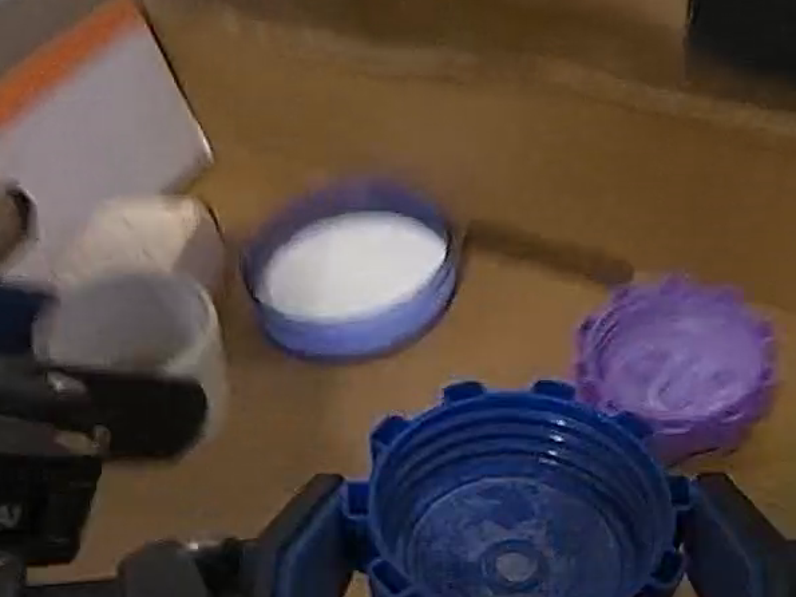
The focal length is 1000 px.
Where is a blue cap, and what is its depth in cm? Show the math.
Position in the image: (526, 533)
Opposite edges: (359, 537), (680, 532)
Size in pixels = √((680 − 359)² + (537 − 532)²) = 321 px
True size ≈ 4.2 cm
Distance = focal length × true size / size in pixels = 1000 × 4.2 / 321 = 13.1 cm
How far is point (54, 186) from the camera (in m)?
0.30
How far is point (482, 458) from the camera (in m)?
0.14
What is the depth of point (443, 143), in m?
0.31
